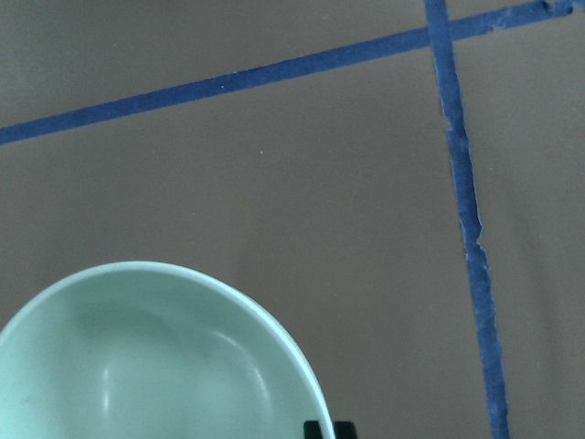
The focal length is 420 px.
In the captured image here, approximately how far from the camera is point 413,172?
0.694 feet

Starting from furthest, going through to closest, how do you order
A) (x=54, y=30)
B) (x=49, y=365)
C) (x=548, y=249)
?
(x=54, y=30) > (x=548, y=249) > (x=49, y=365)

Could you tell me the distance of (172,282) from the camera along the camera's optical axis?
0.181 meters

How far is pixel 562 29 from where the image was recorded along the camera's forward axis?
0.642 feet

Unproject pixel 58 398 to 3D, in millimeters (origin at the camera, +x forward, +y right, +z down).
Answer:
(181, -101, 78)

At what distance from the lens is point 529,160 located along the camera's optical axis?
20.1 cm

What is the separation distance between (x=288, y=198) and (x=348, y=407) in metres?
0.114

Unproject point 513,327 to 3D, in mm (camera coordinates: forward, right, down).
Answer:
(204, 106, 53)

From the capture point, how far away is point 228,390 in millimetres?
189

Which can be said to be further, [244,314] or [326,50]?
[326,50]

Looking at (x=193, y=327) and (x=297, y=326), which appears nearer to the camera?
(x=193, y=327)

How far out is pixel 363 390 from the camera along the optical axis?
22.0 centimetres

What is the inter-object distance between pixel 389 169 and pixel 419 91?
0.041 metres

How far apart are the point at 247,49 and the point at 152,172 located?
0.283 ft

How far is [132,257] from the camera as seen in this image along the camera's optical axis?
0.804 ft

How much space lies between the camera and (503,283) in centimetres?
20.5

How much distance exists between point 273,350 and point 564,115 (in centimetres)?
17.3

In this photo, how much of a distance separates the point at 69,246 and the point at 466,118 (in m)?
0.233

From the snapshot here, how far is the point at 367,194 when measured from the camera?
21.7 cm

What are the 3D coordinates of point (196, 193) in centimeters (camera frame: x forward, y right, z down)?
(23.6, -5.4, -1.4)

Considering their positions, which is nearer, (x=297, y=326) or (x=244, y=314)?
(x=244, y=314)

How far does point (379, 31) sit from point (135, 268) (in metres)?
0.162

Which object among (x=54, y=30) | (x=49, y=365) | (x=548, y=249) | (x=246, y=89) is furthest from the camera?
(x=54, y=30)
